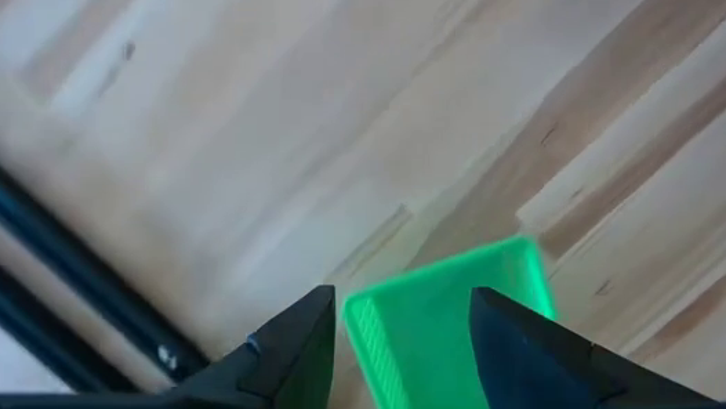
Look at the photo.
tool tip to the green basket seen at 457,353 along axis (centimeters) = 17.3
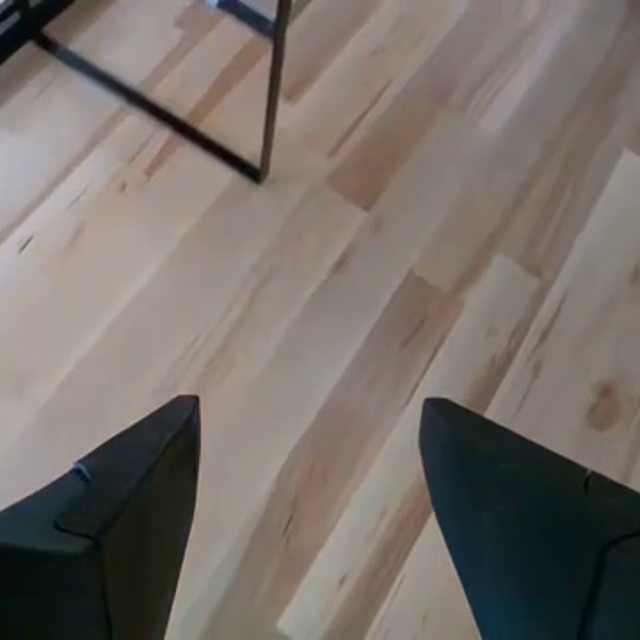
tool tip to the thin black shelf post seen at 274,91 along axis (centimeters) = 24.0
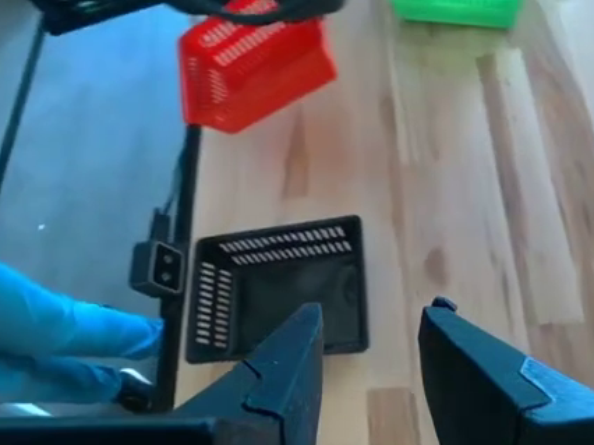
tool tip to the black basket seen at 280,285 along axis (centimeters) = 29.4
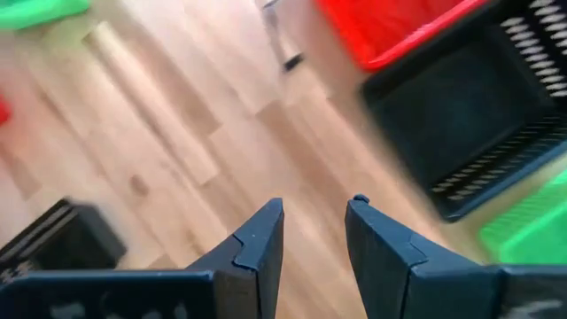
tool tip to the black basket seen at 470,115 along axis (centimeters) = 29.5
